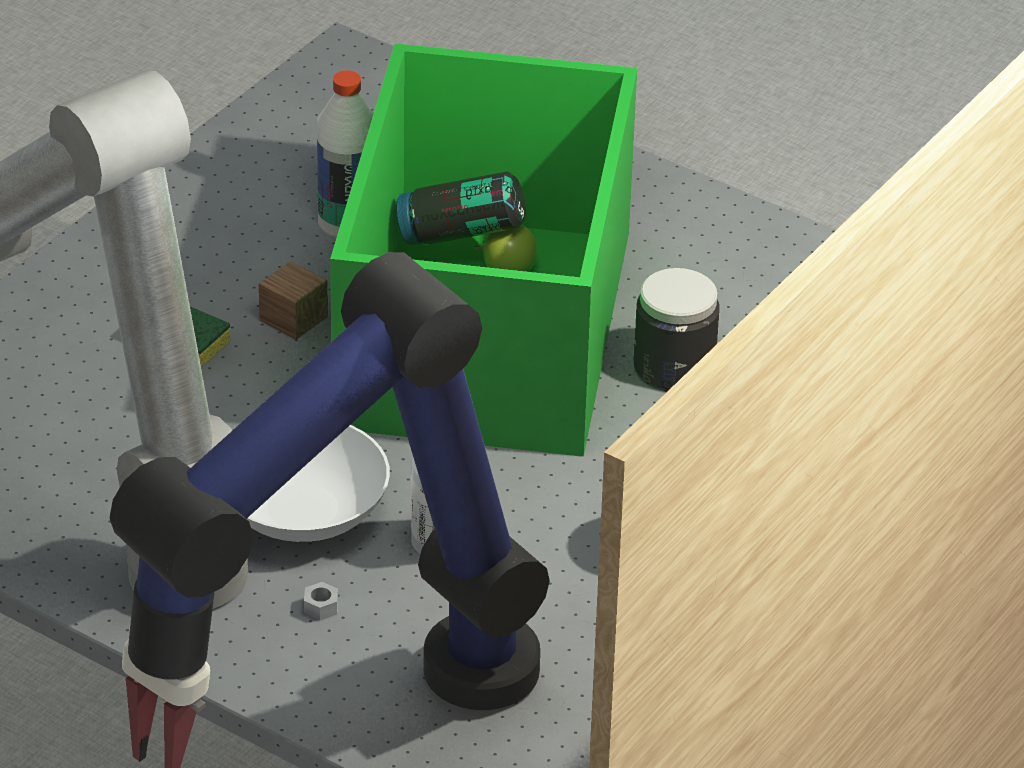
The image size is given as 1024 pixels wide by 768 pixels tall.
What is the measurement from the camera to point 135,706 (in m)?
3.46

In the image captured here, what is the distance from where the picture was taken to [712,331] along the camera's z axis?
4.05 meters

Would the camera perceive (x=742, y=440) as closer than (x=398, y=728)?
Yes

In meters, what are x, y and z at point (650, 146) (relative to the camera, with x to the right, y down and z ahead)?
(0.195, -0.334, 5.523)

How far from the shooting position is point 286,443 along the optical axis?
10.926 ft

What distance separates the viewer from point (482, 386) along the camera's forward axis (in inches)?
155.80

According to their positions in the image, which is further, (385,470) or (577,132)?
(577,132)

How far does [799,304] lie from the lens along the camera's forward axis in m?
3.36

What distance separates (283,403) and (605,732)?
39.6cm

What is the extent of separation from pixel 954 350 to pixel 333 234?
2.718 ft

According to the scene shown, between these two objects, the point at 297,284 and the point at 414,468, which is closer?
the point at 414,468

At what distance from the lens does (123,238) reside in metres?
3.61

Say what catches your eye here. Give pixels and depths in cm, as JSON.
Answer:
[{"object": "nut", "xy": [319, 595], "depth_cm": 381.7}, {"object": "bottle", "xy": [340, 147], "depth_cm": 419.3}]

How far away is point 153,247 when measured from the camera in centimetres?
361.3

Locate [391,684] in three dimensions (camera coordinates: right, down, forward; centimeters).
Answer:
(-11.5, 28.6, 373.3)

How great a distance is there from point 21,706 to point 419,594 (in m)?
0.95

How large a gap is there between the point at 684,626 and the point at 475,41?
7.905ft

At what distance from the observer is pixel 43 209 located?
362.3 centimetres
